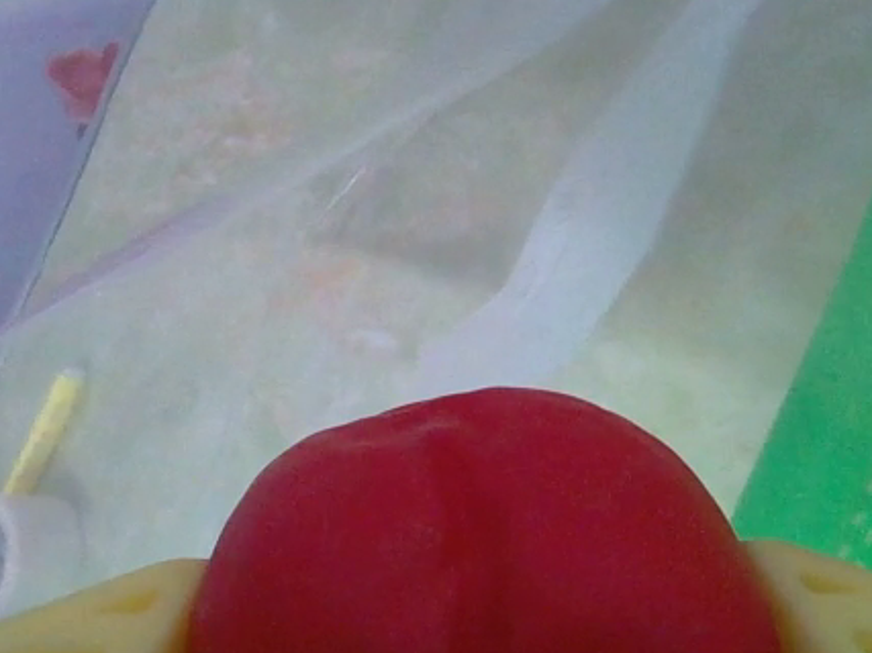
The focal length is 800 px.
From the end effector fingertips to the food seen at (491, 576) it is 3 cm.
